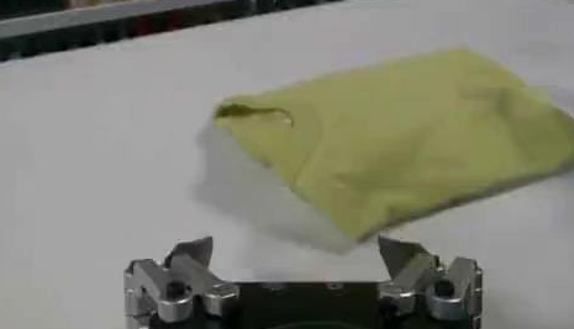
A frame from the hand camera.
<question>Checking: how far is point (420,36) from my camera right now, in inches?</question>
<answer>21.4 inches</answer>
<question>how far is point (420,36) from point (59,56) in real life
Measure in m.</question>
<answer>0.499 metres</answer>
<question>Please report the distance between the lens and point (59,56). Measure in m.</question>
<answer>0.555 metres</answer>
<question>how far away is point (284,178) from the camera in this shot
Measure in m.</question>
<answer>0.309 metres</answer>
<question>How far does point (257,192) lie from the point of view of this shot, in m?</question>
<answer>0.310 metres</answer>
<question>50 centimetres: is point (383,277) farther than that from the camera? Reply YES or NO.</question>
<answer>NO</answer>
